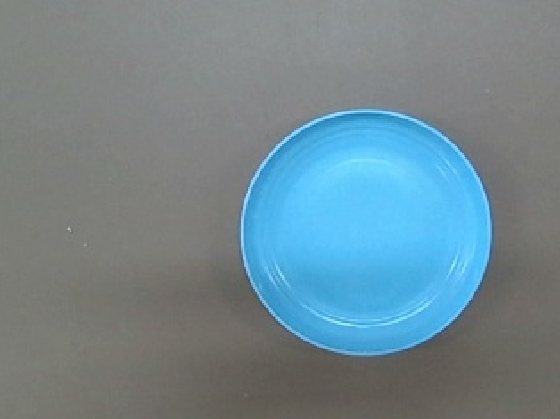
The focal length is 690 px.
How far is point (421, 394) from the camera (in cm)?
59.3
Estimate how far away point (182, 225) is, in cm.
56.6
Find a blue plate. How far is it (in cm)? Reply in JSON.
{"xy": [366, 232], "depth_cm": 56.3}
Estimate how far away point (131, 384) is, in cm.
58.7
